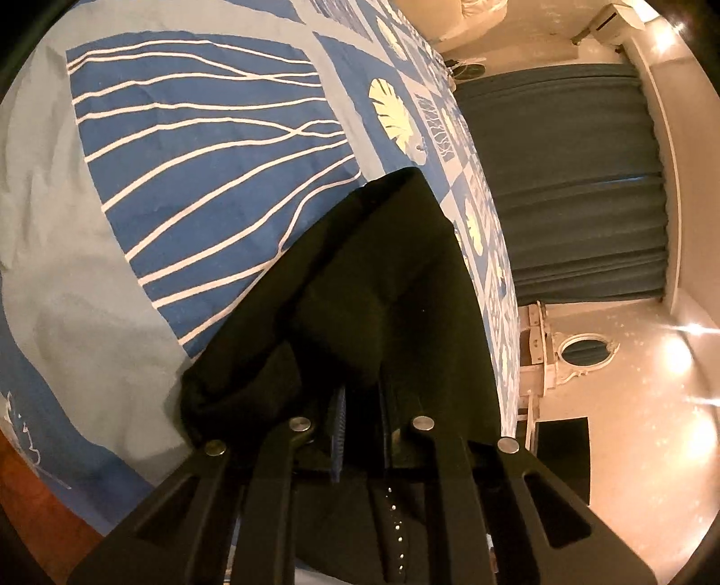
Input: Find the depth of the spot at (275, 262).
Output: 0.105 m
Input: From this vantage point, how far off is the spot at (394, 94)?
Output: 0.281 m
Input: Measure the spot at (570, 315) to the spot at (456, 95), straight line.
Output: 2.984 m
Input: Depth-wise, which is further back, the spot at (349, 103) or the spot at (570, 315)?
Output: the spot at (570, 315)
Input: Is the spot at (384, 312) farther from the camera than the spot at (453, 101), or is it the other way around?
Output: the spot at (453, 101)
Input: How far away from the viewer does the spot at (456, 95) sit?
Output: 2.067 m
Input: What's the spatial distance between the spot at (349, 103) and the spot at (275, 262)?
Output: 0.162 m
